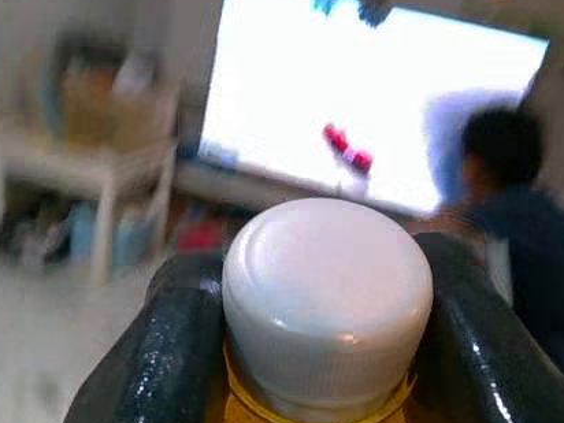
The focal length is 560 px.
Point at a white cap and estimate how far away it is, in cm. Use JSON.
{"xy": [327, 284], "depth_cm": 7.0}
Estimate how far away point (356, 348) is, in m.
0.07
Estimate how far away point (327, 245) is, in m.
0.07
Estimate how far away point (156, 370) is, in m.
0.06
